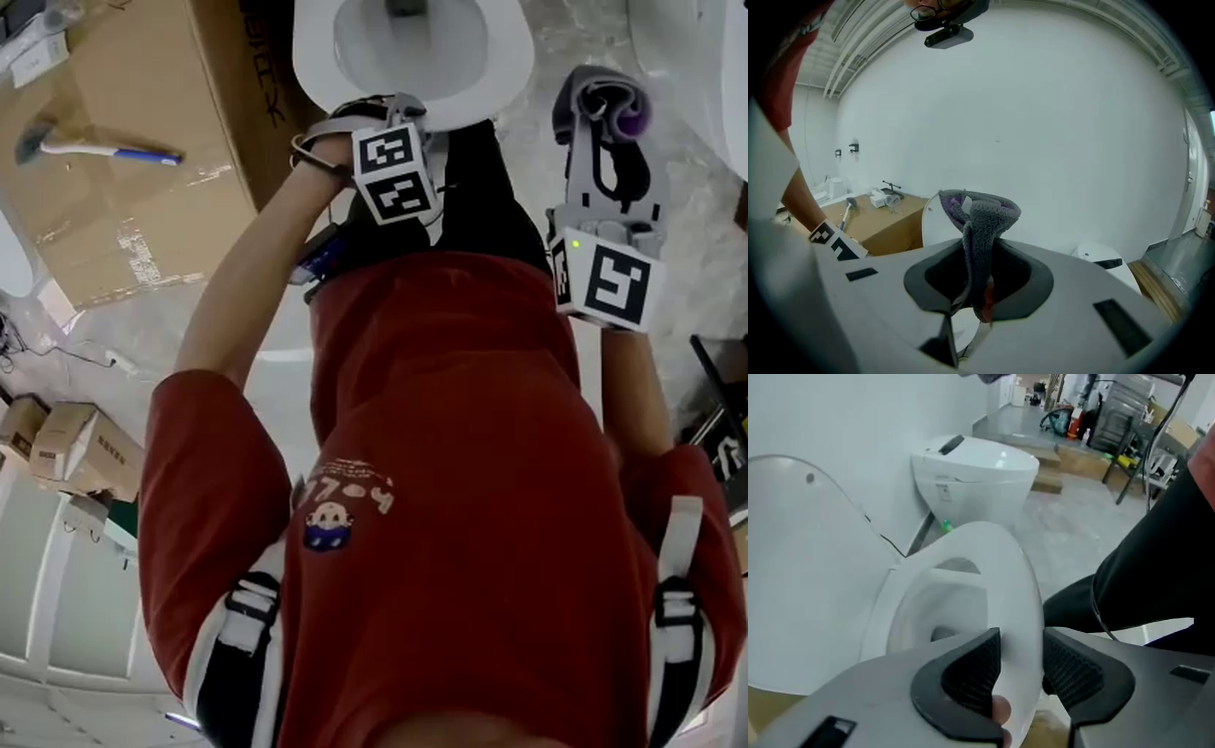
From the camera's viewpoint, the closer of the point at (939, 498) and the point at (1030, 504) is the point at (939, 498).
Comparing how far the point at (1070, 416) and the point at (983, 482) are from the camera, the farther is the point at (1070, 416).
The straight-line distance between the point at (1117, 509) and the point at (1077, 488) is 46.8 cm.
The depth of the point at (1098, 553) is 83.7 cm.
From the lens, the point at (1077, 488) is about 123.5 cm away.
Relative to the camera, the point at (1117, 509) sits at a depth of 105.5 cm.
